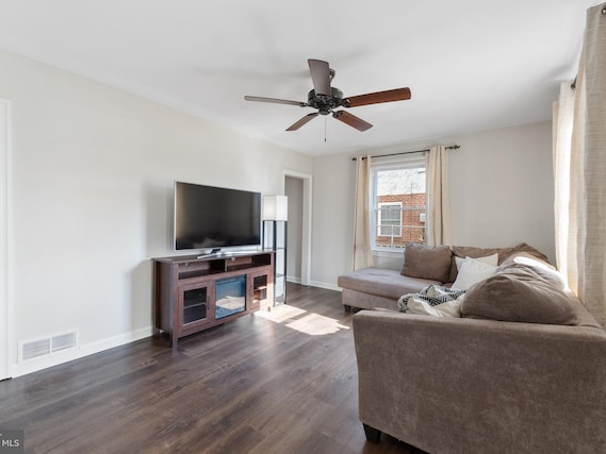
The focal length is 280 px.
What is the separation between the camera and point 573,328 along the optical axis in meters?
1.19

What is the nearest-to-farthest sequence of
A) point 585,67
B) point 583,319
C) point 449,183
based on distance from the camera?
point 583,319 → point 585,67 → point 449,183

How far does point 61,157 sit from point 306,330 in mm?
2875

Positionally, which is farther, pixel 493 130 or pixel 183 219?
pixel 493 130

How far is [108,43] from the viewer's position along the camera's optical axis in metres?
1.98

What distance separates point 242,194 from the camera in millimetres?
3588

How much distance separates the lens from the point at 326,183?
5282 millimetres

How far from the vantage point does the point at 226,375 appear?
2.23 m

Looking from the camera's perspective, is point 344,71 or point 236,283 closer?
point 344,71

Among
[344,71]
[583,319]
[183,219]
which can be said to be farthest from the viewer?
[183,219]

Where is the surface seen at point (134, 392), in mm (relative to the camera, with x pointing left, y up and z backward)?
(1201, -1180, -1955)

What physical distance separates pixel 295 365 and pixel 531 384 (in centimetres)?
169

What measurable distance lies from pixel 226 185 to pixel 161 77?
153cm

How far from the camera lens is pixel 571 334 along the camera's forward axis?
1.15 m

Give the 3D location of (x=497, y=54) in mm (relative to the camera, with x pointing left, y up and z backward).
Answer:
(-1453, 1295, -2186)

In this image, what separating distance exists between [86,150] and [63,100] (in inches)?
16.8

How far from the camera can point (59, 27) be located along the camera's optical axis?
1808 mm

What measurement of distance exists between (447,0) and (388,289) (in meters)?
2.77

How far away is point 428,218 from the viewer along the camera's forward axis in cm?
425

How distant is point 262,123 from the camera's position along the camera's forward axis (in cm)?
363

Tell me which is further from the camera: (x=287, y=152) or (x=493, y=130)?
(x=287, y=152)

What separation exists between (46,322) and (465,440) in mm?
3006

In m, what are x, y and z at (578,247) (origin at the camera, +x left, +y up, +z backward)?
(-1.58, -0.11, -1.69)
